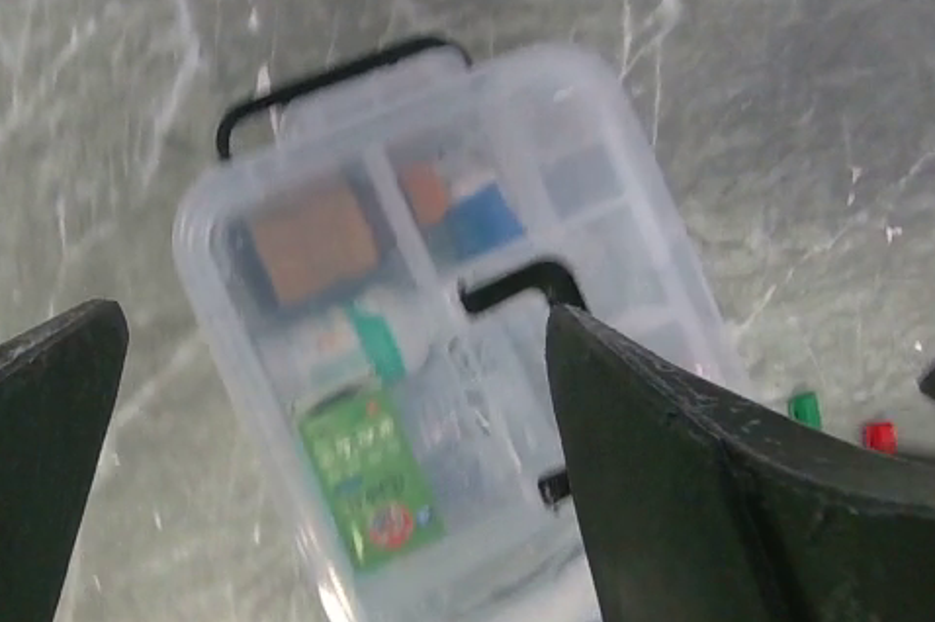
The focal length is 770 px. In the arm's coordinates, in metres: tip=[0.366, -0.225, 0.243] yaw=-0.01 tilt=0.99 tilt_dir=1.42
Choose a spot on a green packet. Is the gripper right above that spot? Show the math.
Green packet: pixel (376, 491)
Where the gripper would land: (309, 317)
Offset right in the picture ≈ 0.024 m
Offset up in the picture ≈ -0.058 m
Picture right, in the arm's axes = (cos(yaw), sin(yaw)) = (cos(-0.01), sin(-0.01)) = (1.000, -0.010)
Picture up, in the arm's axes = (-sin(yaw), cos(yaw)) = (0.010, 1.000)
Move = offset right × picture right + offset up × picture up = 0.024 × (1.000, -0.010) + (-0.058) × (0.010, 1.000) = (0.023, -0.058) m
Goal = tip + move = (0.366, -0.225) + (0.023, -0.058) = (0.389, -0.283) m
Distance to move = √(0.023² + (-0.058)²) = 0.062 m
Lined up (within 0.02 m)? 0.062 ≥ 0.02, so no
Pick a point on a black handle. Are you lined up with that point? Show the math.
Black handle: pixel (315, 85)
Where the gripper would land: (309, 317)
Offset right in the picture ≈ 0.017 m
Offset up in the picture ≈ 0.114 m
Picture right, in the arm's axes = (cos(yaw), sin(yaw)) = (cos(-0.01), sin(-0.01)) = (1.000, -0.010)
Picture up, in the arm's axes = (-sin(yaw), cos(yaw)) = (0.010, 1.000)
Move = offset right × picture right + offset up × picture up = 0.017 × (1.000, -0.010) + 0.114 × (0.010, 1.000) = (0.018, 0.114) m
Goal = tip + move = (0.366, -0.225) + (0.018, 0.114) = (0.384, -0.111) m
Distance to move = √(0.018² + 0.114²) = 0.115 m
Lined up (within 0.02 m)? 0.115 ≥ 0.02, so no
